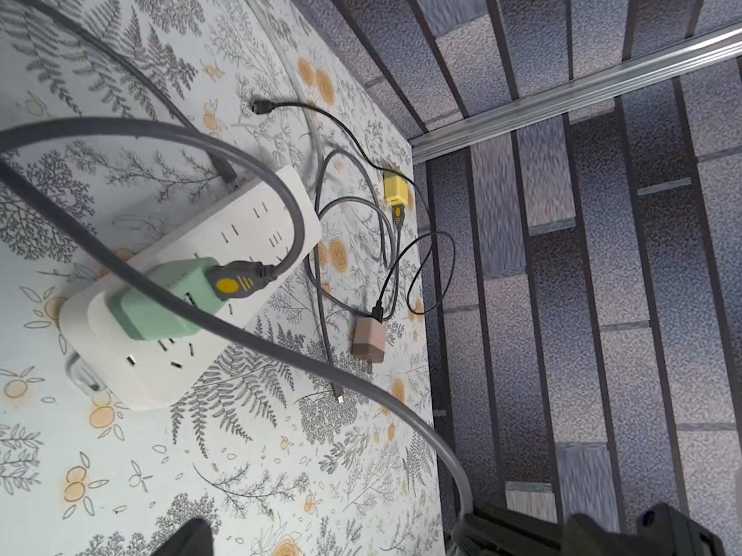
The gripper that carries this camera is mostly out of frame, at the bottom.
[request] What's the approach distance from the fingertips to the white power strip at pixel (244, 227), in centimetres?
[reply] Around 23 cm to go.
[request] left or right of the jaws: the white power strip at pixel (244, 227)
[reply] Left, that's it.
